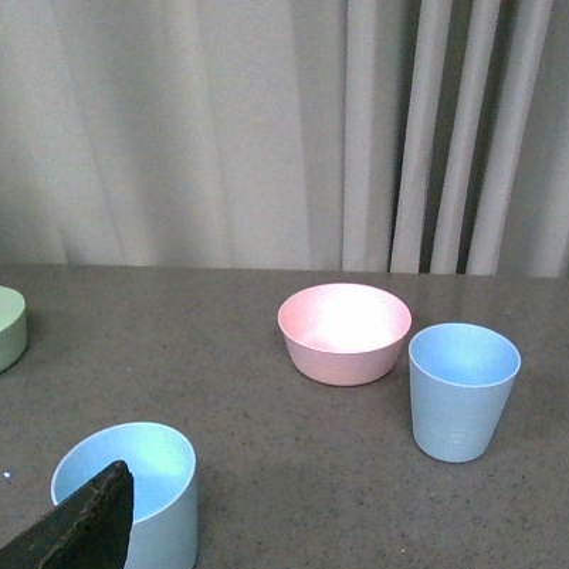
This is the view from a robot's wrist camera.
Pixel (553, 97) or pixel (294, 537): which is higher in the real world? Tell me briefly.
Of pixel (553, 97) and pixel (294, 537), pixel (553, 97) is higher.
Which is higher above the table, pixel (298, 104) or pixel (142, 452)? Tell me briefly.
The one that's higher is pixel (298, 104).
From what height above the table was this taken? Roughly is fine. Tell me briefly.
The lens's height over the table is 30 centimeters.
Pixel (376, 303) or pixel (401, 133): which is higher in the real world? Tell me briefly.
The one that's higher is pixel (401, 133).
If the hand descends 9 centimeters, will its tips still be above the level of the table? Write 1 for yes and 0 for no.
1
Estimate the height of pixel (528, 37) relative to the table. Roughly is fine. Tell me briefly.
Pixel (528, 37) is 26 centimeters above the table.
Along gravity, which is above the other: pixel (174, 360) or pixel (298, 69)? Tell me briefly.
The one that's higher is pixel (298, 69).
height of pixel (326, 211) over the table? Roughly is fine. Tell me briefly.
Relative to the table, the height of pixel (326, 211) is 8 centimeters.
